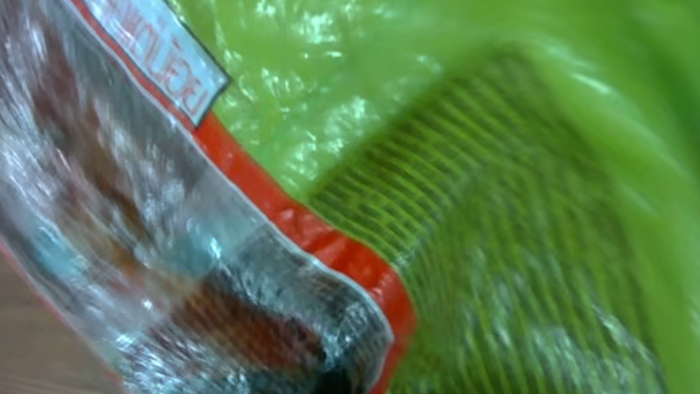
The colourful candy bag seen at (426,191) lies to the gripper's right.
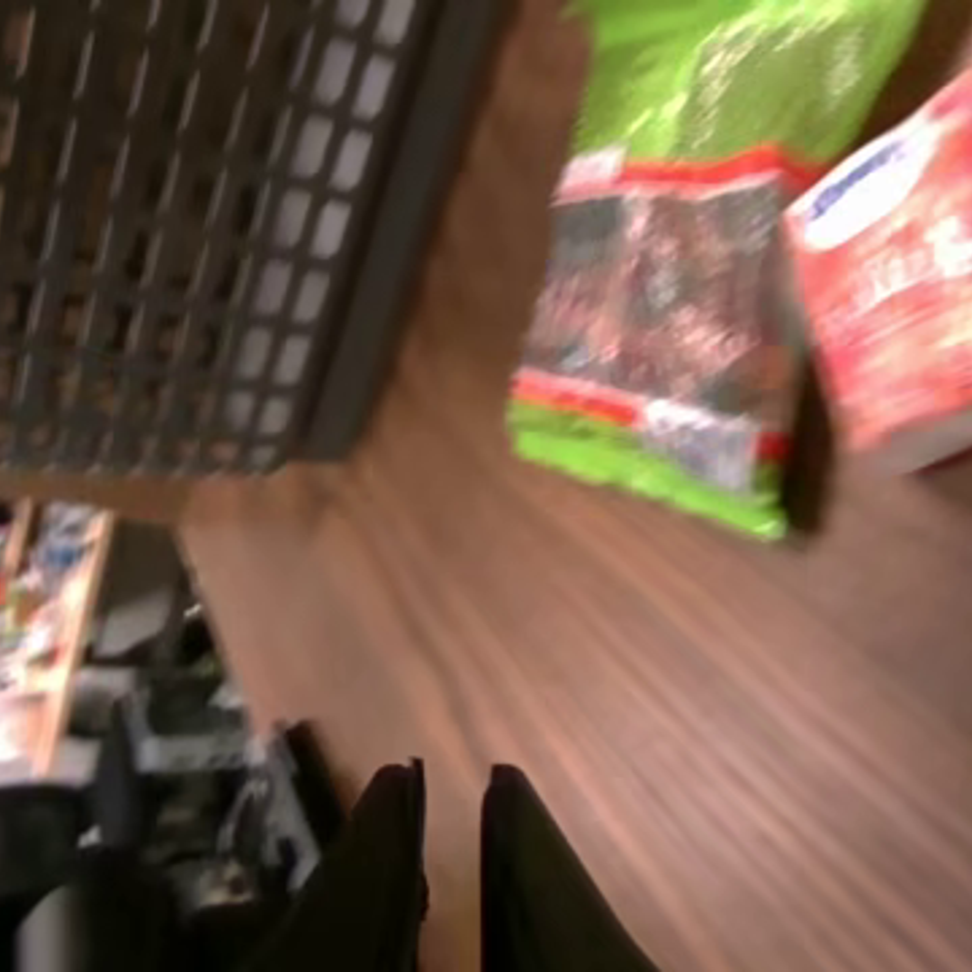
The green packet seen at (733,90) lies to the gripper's right.
